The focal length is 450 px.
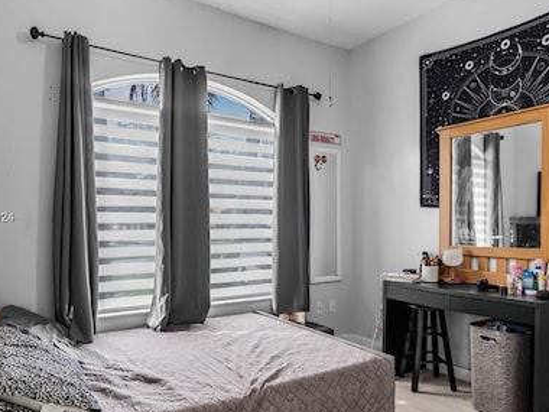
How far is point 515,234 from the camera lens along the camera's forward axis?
2.92 m

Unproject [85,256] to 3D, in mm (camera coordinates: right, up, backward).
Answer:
(-1161, -316, -2805)

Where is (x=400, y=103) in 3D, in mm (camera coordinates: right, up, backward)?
(1078, 866, -3775)

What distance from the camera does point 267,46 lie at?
3.83 meters

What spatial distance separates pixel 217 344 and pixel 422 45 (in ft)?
9.15

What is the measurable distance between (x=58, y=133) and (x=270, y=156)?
1628 millimetres

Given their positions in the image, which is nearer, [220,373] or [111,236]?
[220,373]

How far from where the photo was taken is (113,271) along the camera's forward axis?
3125mm

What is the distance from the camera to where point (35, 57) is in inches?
113

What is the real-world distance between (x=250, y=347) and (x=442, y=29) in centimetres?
276

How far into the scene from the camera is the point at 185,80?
3286 millimetres

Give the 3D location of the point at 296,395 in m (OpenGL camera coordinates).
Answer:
(0.11, -0.90, -2.09)

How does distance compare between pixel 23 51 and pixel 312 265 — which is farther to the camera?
pixel 312 265

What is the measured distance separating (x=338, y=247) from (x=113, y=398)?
2.68m

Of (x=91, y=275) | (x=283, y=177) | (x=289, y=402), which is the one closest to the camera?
(x=289, y=402)

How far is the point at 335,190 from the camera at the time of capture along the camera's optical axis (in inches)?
166

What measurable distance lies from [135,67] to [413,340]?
2831 mm

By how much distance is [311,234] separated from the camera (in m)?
4.07

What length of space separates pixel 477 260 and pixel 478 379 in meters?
0.84

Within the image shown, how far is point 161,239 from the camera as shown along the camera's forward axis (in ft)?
10.2

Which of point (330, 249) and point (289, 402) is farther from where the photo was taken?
point (330, 249)

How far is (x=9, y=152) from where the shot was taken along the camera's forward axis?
9.13 feet

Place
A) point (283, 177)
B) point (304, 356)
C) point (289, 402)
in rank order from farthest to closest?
point (283, 177) → point (304, 356) → point (289, 402)
